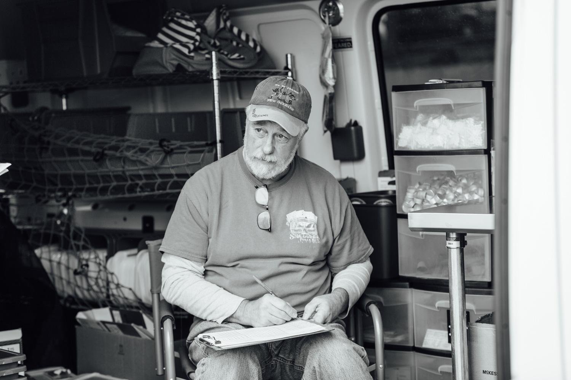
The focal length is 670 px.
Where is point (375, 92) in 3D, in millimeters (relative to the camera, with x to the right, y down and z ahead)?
(502, -544, 3691)

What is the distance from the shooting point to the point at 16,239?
3.41 meters

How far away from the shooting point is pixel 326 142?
3838 mm

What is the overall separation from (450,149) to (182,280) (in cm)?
134

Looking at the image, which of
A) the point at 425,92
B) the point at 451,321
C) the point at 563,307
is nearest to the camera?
the point at 563,307

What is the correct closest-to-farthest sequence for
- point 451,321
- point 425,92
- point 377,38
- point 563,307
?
point 563,307 → point 451,321 → point 425,92 → point 377,38

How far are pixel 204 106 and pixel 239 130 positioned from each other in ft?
2.06

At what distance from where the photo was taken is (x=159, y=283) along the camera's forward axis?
265cm

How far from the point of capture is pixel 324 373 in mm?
2176

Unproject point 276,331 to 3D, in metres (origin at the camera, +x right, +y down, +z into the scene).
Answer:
(-0.03, 0.45, 2.11)

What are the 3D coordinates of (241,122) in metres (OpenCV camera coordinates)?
(-0.23, -0.36, 3.54)

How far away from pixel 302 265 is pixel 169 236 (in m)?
0.51

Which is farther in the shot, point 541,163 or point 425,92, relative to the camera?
point 425,92

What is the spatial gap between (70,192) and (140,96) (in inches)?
33.8

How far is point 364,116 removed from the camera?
12.0 ft

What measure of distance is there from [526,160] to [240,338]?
1.11 meters

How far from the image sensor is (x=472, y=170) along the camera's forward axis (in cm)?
299

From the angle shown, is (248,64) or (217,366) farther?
(248,64)

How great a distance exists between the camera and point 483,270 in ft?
9.80

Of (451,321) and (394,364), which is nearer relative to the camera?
(451,321)

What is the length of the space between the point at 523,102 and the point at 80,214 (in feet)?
11.3

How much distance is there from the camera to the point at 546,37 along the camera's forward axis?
127cm

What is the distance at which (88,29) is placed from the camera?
12.1ft
